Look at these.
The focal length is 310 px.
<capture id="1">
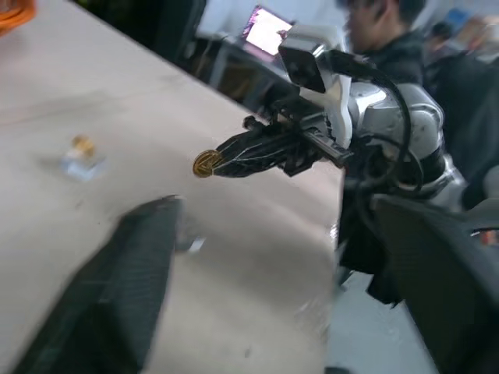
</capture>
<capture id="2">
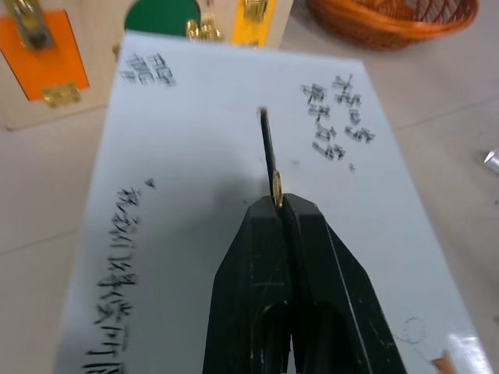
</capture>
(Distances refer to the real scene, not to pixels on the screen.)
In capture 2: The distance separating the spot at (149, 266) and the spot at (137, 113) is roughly 0.06 m.
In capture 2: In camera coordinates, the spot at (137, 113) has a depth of 0.12 m.
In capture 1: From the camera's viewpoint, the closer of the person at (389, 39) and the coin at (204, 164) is the coin.
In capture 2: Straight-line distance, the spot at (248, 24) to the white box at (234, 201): 0.27 m.
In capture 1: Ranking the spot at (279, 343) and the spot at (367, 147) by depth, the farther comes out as the spot at (367, 147).
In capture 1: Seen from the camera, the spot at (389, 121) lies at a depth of 0.31 m.
